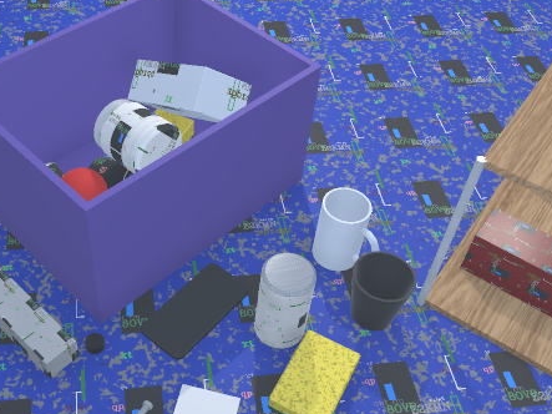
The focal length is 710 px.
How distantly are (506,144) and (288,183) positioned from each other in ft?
1.23

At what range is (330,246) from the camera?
0.99 m

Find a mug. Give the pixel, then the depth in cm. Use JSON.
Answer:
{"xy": [343, 236], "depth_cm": 97.0}

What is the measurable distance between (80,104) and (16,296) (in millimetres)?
334

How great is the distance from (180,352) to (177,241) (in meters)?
0.15

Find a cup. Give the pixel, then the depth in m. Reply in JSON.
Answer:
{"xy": [383, 284], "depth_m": 0.979}

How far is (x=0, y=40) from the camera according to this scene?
51.99 inches

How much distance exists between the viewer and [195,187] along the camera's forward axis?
90.9 centimetres

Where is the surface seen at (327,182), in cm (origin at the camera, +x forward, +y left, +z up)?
(114.5, -8.0, 3.9)

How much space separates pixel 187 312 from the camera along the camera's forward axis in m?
0.94

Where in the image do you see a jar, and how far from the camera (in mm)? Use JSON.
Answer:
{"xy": [135, 134], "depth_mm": 885}

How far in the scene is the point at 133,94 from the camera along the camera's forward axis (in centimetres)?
108.4

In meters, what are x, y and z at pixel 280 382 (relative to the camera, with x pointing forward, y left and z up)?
(0.866, -0.005, -0.211)

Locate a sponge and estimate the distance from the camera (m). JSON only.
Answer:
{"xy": [314, 382], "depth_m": 0.871}

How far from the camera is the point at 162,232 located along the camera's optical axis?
91.0cm

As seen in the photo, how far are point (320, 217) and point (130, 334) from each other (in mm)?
300

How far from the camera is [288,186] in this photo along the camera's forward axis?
1121 millimetres

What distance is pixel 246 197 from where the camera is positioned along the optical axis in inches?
40.66
